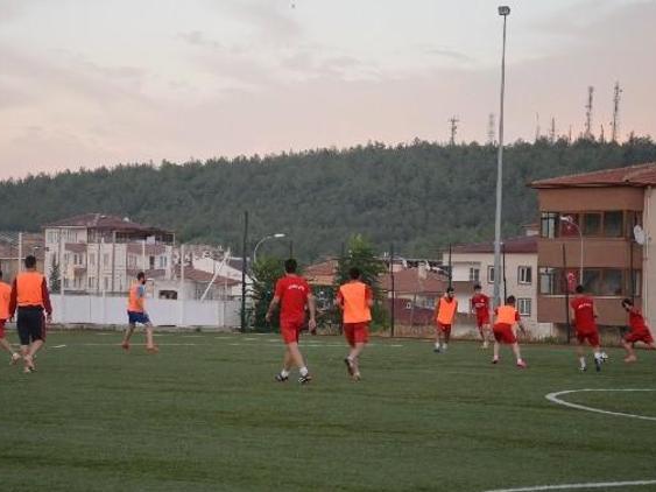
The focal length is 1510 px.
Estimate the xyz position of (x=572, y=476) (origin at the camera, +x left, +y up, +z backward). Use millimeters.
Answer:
(-2054, -1932, -12709)

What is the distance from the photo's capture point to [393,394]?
2223 cm

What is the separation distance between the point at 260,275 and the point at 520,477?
59596mm

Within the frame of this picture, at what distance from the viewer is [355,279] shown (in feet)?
86.5

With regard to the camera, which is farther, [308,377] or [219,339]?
[219,339]

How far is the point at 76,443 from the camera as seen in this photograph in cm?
1410

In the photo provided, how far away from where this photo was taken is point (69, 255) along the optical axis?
205ft

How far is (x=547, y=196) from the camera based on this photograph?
240ft

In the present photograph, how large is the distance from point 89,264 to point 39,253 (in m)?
5.63

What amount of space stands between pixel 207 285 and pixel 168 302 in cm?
1107

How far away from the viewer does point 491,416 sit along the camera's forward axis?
18623 millimetres

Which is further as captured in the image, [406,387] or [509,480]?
[406,387]

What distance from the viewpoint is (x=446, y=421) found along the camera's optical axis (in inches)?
699

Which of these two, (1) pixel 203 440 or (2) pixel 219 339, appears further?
(2) pixel 219 339

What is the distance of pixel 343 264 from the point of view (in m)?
80.0

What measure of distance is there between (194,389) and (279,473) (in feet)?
32.3

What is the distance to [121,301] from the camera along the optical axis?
64.7m

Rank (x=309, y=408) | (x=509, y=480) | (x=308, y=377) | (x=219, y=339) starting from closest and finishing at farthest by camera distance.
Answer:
(x=509, y=480)
(x=309, y=408)
(x=308, y=377)
(x=219, y=339)

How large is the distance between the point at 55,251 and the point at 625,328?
26.9m

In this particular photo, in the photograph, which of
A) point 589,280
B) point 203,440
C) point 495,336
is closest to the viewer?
point 203,440

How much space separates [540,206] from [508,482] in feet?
207

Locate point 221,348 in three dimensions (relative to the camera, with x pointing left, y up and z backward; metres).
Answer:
(2.89, -2.78, -41.01)

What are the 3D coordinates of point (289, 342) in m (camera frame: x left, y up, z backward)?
(0.62, -1.56, -24.48)
